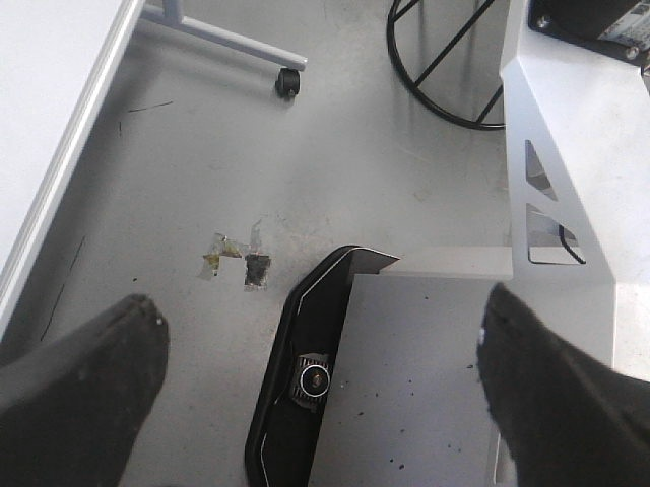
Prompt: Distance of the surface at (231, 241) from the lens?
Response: About 101.6 centimeters.

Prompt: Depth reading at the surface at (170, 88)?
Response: About 104.3 centimeters.

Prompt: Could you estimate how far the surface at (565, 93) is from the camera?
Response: About 36.8 centimeters.

